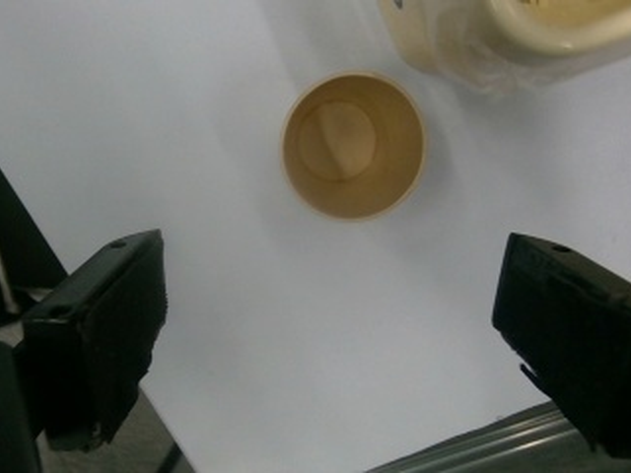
Question: Of the spot at (265, 75) and the spot at (275, 355), which one is farther from the camera?
Answer: spot at (275, 355)

Question: Along the viewing direction, how far away is the paper cup @ (353, 144) (cm)? Just the number.
Answer: 29.0

Question: Quick one: depth of the spot at (389, 40) (cm)? Just the number.
Answer: 27.5

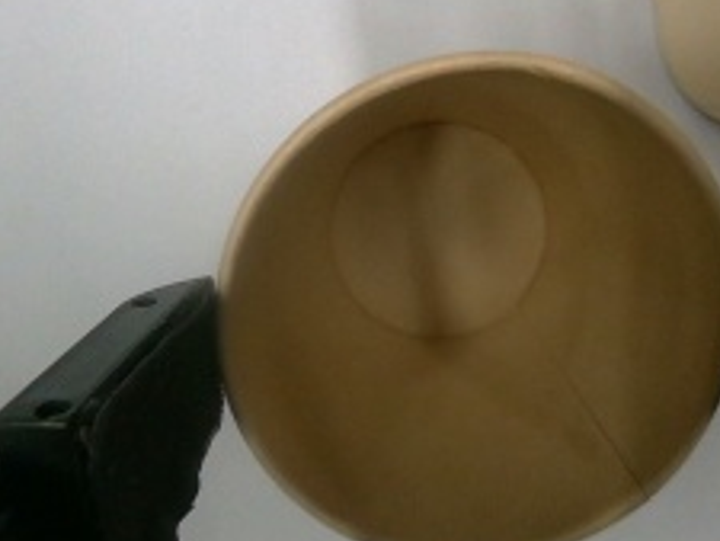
Question: Of the spot at (625, 126) and the spot at (171, 155), which one is farther from the camera?
Answer: spot at (171, 155)

Question: Along the viewing direction, how far away is the spot at (120, 404) (cm)? Just the number.
Answer: 6.8

Question: Quick one: depth of the spot at (260, 472) (cm)? Just the number.
Answer: 19.3

